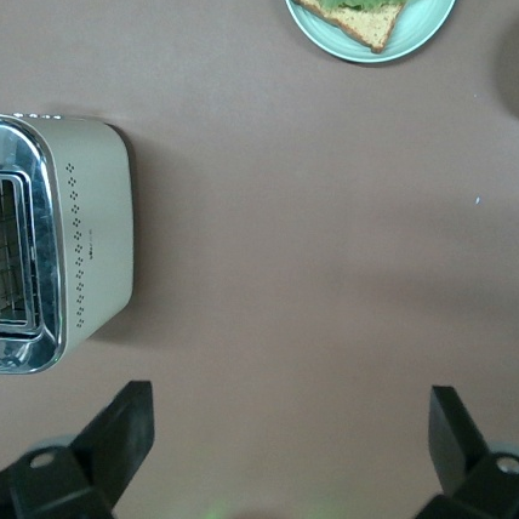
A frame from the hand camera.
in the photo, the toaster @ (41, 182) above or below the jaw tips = above
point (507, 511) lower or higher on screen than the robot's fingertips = lower
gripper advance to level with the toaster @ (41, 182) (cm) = 26.2
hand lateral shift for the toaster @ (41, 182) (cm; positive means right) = -24.1
